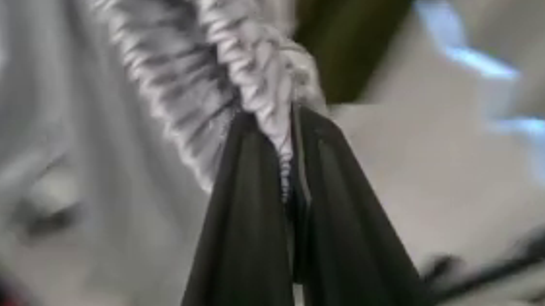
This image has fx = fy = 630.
**Question:** Camera-to-spot at (x=460, y=113) range?
**Answer:** about 138 cm

**Question:** Camera-to-spot at (x=532, y=171) range?
**Answer:** about 136 cm

**Question:** Camera-to-spot at (x=456, y=254) range?
**Answer:** about 124 cm

**Question:** Camera-to-spot at (x=410, y=210) range?
**Answer:** about 125 cm

**Question:** Camera-to-spot at (x=57, y=295) range?
**Answer:** about 78 cm

**Question:** Camera-to-spot at (x=377, y=126) range?
**Answer:** about 131 cm

**Question:** Give me the depth of the spot at (x=516, y=35).
**Answer:** about 133 cm

